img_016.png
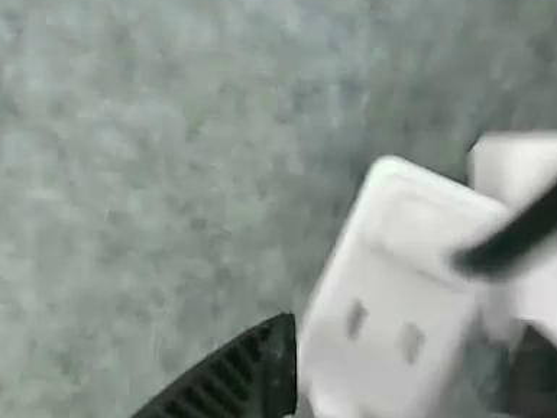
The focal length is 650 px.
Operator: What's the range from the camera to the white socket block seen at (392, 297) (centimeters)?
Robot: 13.6 cm
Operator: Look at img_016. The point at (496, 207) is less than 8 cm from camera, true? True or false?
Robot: false
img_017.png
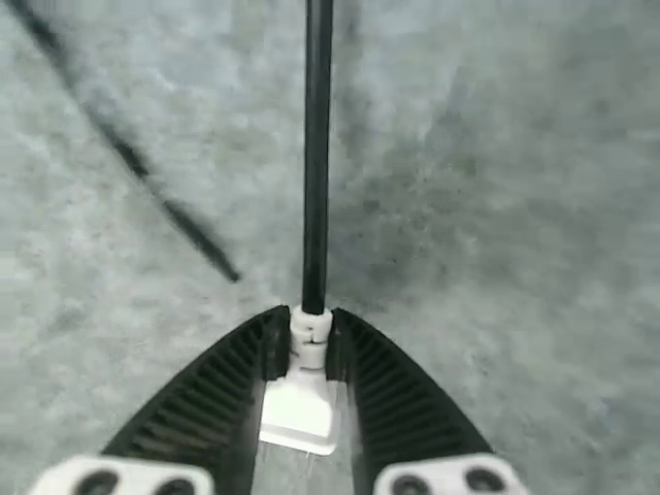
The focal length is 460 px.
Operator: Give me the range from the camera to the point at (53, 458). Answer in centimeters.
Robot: 16.2 cm
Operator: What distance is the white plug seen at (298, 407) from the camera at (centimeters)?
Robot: 13.0 cm
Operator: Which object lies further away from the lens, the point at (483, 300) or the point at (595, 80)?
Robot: the point at (483, 300)
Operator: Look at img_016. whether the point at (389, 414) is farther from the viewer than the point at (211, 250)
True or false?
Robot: false
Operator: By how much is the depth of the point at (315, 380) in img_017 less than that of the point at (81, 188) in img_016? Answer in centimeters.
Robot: 3.6 cm
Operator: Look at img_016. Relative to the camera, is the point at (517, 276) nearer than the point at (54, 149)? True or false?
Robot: true
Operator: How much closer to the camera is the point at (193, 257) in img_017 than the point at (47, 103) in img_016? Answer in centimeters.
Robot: 3.0 cm
